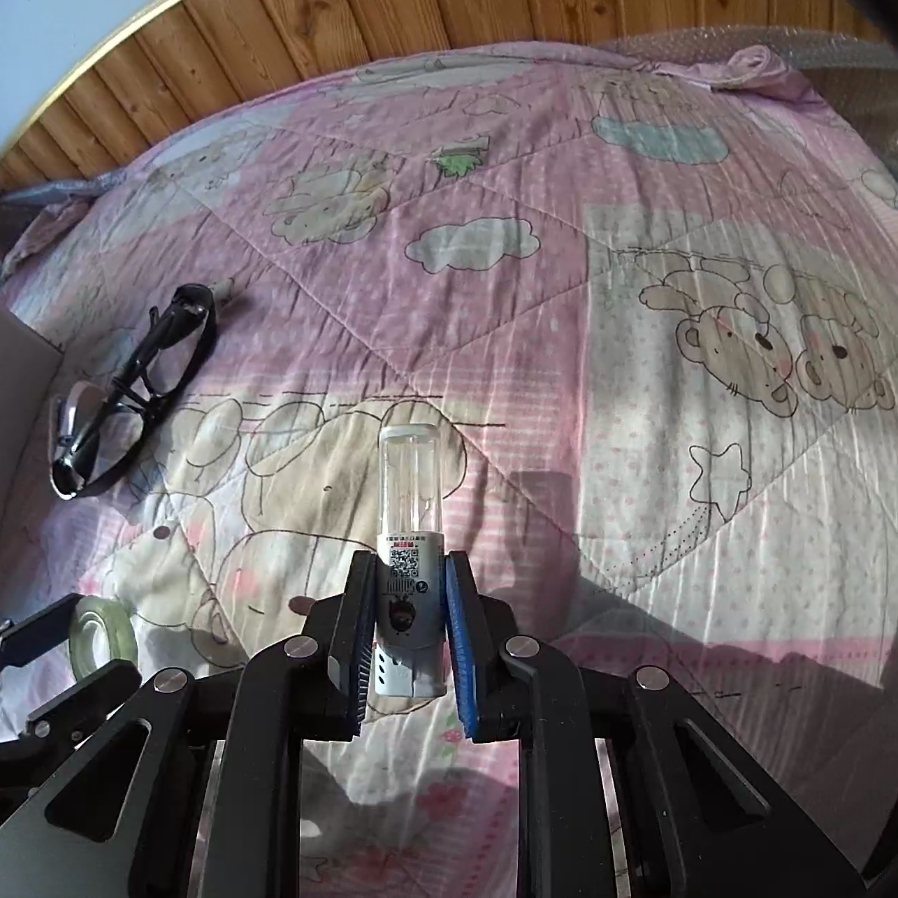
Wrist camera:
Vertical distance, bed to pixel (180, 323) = 19 millimetres
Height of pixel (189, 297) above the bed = 19 millimetres
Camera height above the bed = 150 millimetres
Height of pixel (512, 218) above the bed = 0 millimetres
